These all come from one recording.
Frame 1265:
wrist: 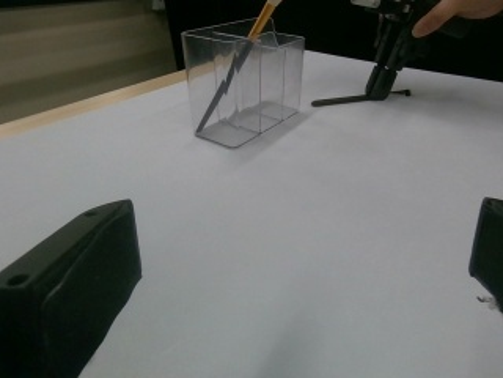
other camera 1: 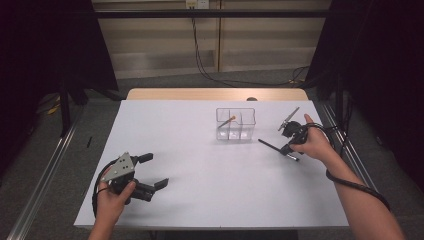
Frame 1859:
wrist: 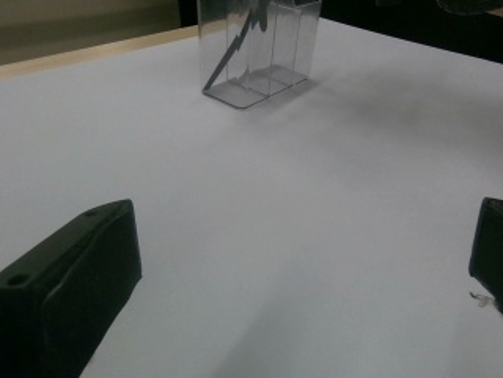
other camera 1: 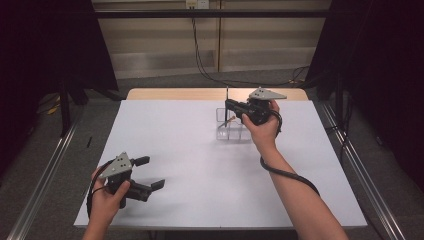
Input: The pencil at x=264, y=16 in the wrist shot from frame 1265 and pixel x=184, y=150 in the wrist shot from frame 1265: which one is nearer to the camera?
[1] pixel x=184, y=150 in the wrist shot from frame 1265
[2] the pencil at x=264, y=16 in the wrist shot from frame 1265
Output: [2]
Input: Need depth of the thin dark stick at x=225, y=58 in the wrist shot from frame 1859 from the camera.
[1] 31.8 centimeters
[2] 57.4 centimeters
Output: [1]
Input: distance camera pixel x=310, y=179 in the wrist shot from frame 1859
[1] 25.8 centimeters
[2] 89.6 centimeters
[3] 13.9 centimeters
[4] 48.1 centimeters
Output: [1]
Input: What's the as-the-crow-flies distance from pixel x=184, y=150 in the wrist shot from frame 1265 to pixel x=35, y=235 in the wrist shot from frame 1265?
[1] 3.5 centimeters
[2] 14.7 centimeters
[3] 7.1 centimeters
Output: [2]
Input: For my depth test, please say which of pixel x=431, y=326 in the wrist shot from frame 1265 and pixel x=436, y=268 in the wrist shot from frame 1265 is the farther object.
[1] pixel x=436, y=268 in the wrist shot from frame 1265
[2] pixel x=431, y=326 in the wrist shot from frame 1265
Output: [1]
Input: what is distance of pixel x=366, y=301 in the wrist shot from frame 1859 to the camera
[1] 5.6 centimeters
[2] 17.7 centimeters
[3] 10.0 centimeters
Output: [2]
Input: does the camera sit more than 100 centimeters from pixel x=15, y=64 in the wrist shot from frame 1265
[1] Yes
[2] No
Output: [1]
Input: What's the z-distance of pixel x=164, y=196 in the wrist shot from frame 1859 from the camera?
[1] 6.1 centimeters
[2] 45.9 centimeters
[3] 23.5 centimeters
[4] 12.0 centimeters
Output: [3]
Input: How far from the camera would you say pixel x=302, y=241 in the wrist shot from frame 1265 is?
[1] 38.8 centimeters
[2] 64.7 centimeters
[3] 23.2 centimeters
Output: [3]
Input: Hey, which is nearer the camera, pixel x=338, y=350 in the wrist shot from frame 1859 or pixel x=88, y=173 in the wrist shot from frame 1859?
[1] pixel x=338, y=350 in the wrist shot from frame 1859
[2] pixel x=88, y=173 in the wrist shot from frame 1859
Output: [1]
